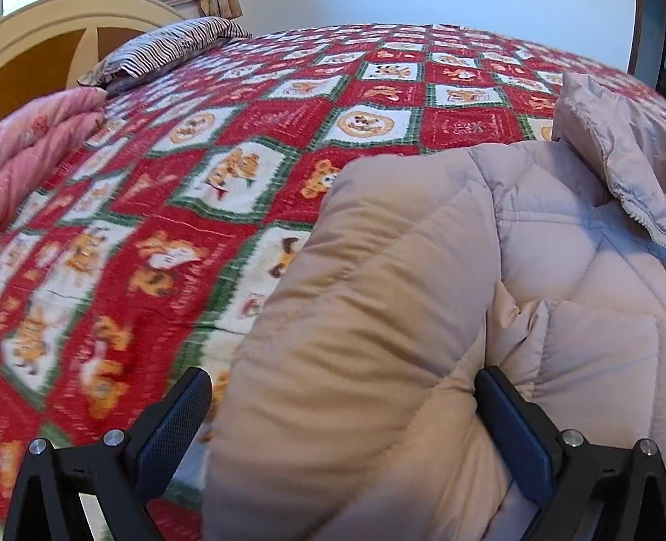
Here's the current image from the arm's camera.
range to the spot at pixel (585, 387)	0.08 m
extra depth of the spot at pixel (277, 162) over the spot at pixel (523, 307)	0.12 m
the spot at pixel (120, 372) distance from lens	0.12 m
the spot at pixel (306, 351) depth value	0.07 m
